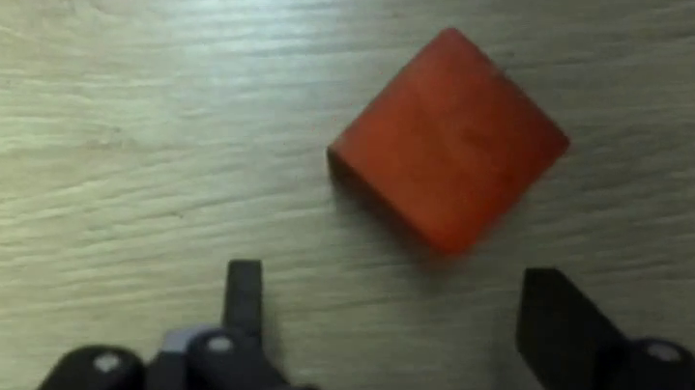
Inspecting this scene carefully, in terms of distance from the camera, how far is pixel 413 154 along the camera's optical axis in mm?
167

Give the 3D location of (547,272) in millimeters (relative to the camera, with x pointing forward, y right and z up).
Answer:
(162, 43, -17)

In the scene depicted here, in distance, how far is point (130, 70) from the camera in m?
0.199

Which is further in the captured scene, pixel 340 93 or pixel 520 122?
pixel 340 93

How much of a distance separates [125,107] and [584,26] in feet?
0.425

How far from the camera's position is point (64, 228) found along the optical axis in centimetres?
19.9

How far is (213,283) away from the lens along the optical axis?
0.665 feet

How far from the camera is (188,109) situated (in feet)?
0.658

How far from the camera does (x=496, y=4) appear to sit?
0.678 feet

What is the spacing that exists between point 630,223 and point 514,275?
35 mm

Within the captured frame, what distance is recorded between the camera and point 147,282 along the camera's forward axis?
0.660 ft

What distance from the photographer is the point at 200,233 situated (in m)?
0.202

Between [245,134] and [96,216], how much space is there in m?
0.050

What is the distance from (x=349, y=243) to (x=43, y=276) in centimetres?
9.1

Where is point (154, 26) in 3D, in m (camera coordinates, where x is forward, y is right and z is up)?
(0.199, -0.055, 0.048)

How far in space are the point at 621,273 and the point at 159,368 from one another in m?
0.143

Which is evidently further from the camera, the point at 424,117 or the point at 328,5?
the point at 328,5

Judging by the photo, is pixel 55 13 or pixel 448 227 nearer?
pixel 448 227

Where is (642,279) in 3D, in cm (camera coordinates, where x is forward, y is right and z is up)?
(21.2, 8.2, -2.4)

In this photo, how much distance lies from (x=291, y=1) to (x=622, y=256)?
11.7 centimetres

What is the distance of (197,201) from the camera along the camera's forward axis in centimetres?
20.2
